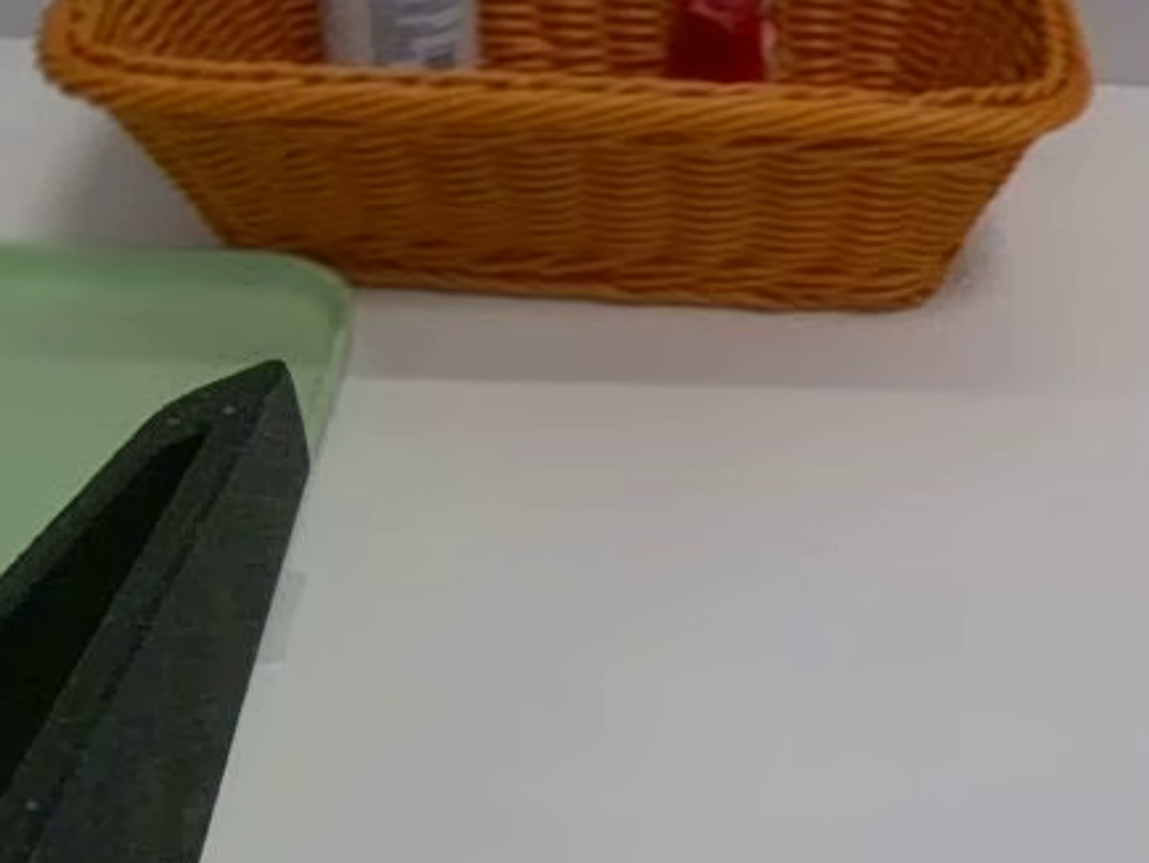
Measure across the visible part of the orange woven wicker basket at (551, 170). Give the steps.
Physical size ≈ 28.2 cm
Opposite edges: (40, 42), (1087, 92)
Size in the image = √((1087 − 40)² + (92 − 42)²) = 1048 px
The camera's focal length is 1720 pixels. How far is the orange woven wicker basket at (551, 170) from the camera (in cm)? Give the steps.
Distance = focal length × physical size / size in the image = 1720 × 28.2 / 1048 = 46.3 cm
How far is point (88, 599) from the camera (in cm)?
9.3
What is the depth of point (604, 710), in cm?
40.7
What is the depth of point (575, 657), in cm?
41.9
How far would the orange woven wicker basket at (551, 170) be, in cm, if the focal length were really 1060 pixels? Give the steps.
Distance = focal length × physical size / size in the image = 1060 × 28.2 / 1048 = 28.5 cm
